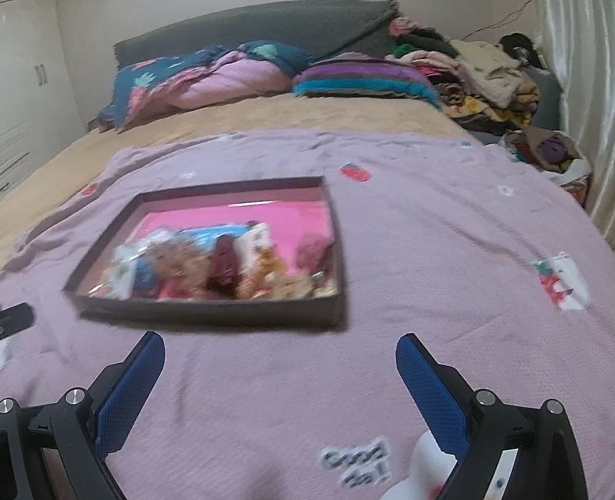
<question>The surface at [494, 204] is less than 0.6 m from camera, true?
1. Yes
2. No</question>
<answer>1</answer>
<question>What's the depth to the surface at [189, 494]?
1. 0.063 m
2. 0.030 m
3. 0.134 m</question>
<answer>3</answer>
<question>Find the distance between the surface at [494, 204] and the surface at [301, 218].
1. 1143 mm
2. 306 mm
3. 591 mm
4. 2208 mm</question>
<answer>2</answer>
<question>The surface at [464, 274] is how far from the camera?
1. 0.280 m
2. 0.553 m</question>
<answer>1</answer>
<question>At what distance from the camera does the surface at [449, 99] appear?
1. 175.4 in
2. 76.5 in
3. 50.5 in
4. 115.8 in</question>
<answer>3</answer>
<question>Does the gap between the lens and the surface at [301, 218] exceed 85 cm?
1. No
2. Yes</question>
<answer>1</answer>
